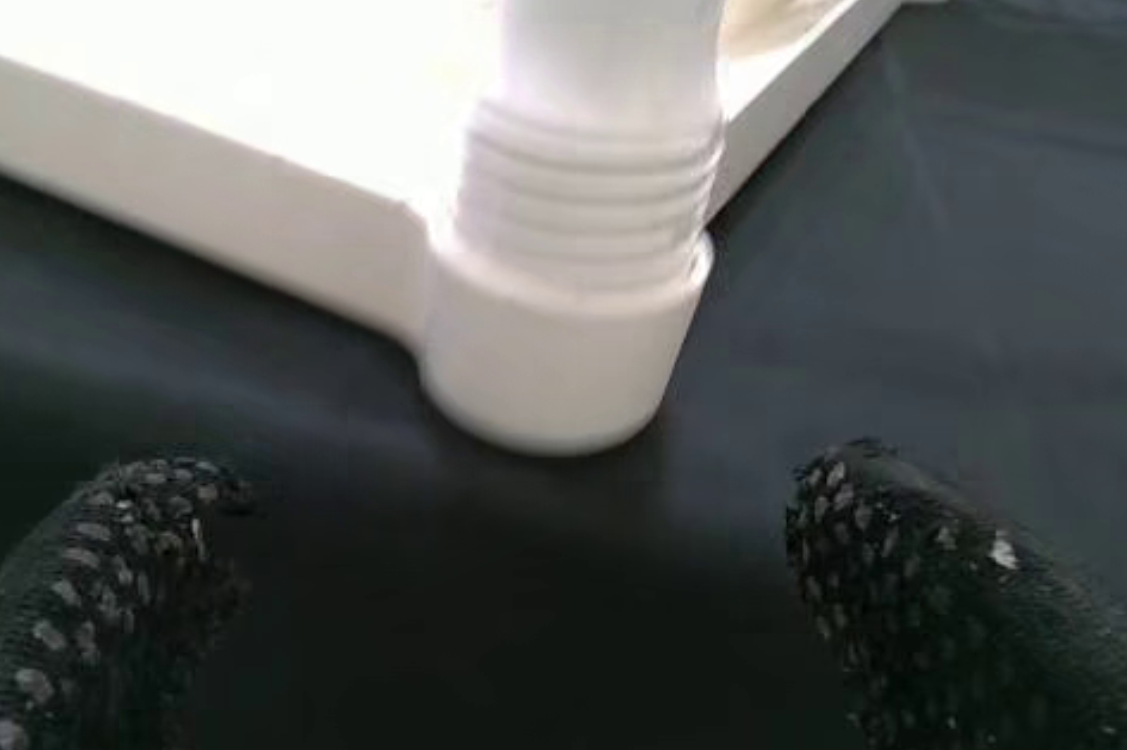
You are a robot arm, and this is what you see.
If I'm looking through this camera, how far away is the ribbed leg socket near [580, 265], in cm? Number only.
17.4

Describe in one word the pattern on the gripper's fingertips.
Speckled

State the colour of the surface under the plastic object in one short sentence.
The surface is dark grey.

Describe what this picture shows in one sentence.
Two dark, speckled gripper fingers reach towards the rounded corner of a white plastic object with a ribbed upright post, resting on a dark surface.

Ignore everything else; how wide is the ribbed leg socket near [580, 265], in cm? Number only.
5.2

